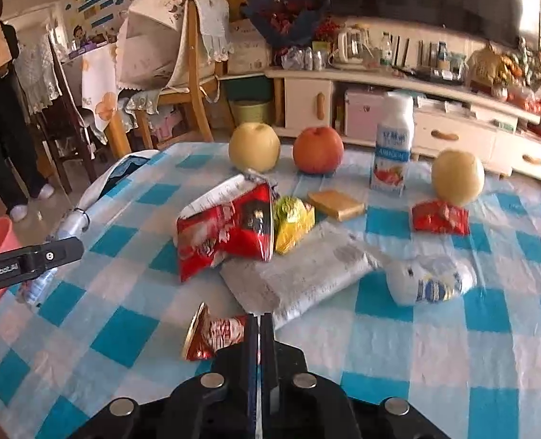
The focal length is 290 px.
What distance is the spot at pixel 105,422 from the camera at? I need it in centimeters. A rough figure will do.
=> About 5 cm.
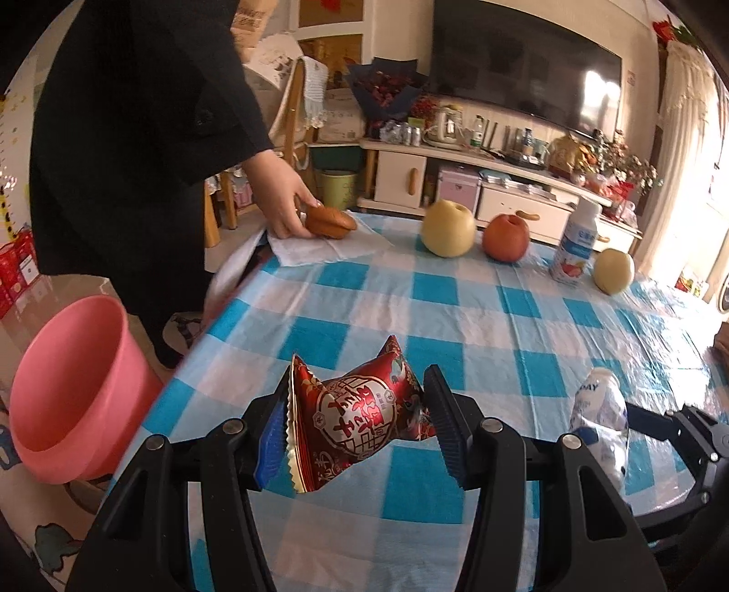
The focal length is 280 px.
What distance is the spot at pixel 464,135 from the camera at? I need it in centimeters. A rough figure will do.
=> About 129 cm.
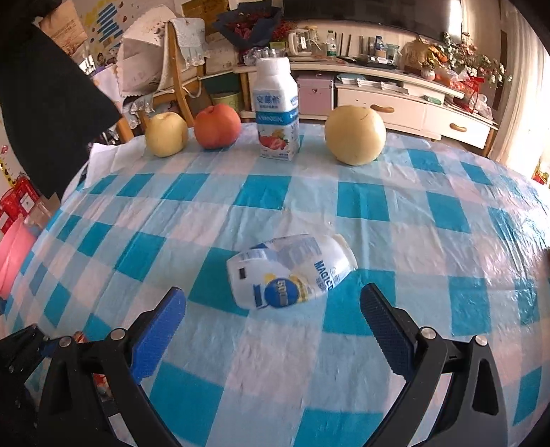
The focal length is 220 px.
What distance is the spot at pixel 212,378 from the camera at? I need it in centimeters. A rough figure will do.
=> About 12 cm.
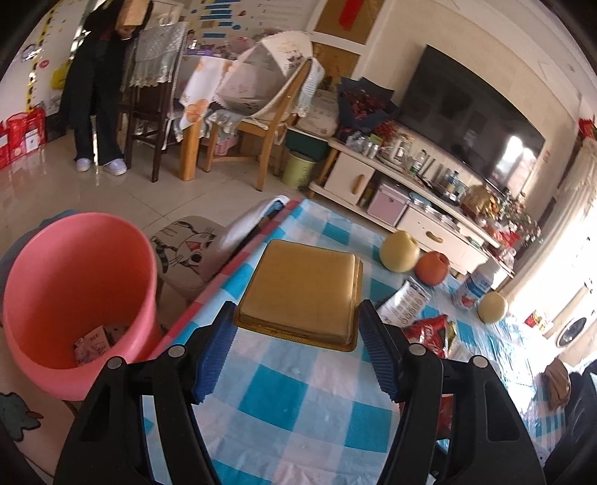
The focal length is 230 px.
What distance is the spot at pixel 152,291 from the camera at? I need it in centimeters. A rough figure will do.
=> About 17 cm.
